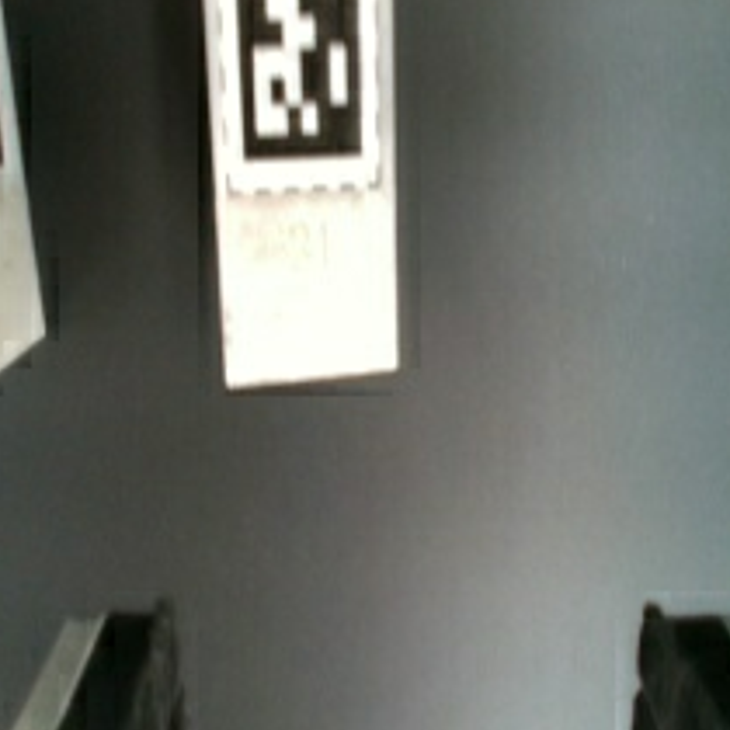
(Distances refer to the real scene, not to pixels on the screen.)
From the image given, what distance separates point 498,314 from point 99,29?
0.094 m

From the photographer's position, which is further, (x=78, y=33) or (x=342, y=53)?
(x=78, y=33)

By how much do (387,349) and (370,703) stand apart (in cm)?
6.6

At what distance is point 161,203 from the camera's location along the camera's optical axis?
12.1cm

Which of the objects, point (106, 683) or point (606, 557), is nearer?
point (106, 683)

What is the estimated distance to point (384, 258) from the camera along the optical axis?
95mm

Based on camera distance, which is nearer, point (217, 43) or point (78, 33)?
point (217, 43)

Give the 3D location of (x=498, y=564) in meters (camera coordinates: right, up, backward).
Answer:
(0.034, -0.028, -0.137)

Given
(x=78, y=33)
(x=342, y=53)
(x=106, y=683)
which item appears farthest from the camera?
(x=78, y=33)

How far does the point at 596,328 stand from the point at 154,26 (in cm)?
10.7

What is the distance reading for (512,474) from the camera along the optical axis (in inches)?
5.30

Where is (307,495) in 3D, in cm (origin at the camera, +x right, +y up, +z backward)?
(-1.4, -1.8, -13.2)

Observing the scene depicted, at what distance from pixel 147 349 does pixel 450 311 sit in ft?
0.228

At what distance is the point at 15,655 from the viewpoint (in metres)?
0.132

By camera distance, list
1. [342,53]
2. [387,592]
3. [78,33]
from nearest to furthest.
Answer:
[342,53]
[78,33]
[387,592]

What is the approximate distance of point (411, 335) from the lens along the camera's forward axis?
0.422ft

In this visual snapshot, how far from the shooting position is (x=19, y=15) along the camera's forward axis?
0.115 meters

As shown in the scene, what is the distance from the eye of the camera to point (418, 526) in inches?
5.31

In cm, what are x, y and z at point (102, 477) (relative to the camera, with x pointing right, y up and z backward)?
(-6.1, -1.5, -12.8)

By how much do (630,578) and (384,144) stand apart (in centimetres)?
9.5

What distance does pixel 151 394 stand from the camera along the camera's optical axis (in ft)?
0.415

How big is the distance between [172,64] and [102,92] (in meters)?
0.015

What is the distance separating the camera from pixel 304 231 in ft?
0.308
